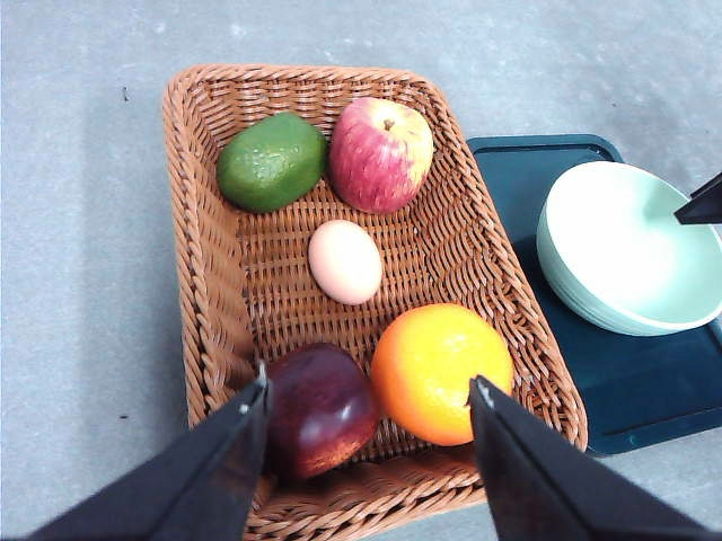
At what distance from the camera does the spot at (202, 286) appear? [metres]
0.263 metres

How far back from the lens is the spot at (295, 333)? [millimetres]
319 millimetres

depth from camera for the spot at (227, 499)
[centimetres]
9.5 centimetres

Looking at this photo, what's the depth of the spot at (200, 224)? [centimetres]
29.1 centimetres

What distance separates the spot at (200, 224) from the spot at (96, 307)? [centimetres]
8.8 centimetres

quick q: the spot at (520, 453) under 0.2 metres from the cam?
yes

